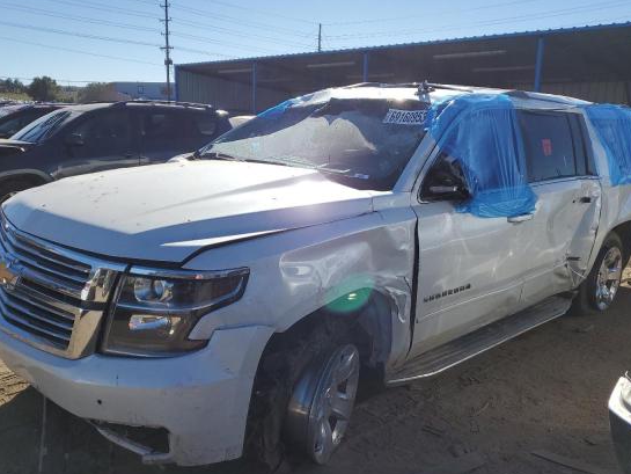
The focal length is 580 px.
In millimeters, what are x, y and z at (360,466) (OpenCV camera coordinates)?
(231, 1169, 2928)

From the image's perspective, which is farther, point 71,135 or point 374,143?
point 71,135

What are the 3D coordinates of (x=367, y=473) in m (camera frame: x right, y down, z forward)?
(0.26, 1.18, 2.87)

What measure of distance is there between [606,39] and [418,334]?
19.8m

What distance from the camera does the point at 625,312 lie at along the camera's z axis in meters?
5.61

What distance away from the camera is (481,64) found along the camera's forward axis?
24.6 m

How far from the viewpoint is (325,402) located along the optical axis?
2.76 meters

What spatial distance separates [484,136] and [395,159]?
32.1 inches

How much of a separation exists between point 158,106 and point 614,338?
6.71m

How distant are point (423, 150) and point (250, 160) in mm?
1148

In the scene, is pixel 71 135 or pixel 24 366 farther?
pixel 71 135

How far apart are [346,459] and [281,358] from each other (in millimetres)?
797

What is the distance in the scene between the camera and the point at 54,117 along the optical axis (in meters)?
8.10

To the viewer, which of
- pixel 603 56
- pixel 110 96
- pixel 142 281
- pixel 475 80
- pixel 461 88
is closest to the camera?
pixel 142 281

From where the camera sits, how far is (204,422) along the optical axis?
2250 mm

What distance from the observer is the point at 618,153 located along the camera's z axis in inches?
205

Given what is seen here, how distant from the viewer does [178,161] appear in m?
4.03

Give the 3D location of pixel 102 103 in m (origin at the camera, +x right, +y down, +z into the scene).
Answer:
(-3.05, -1.90, 8.43)

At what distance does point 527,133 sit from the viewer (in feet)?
13.5

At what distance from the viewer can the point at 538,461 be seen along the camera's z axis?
306 cm

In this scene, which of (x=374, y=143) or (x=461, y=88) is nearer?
(x=374, y=143)

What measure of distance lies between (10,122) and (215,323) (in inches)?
365

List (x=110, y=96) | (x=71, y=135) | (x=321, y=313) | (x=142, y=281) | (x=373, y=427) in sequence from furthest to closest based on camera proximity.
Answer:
(x=110, y=96) > (x=71, y=135) > (x=373, y=427) > (x=321, y=313) > (x=142, y=281)
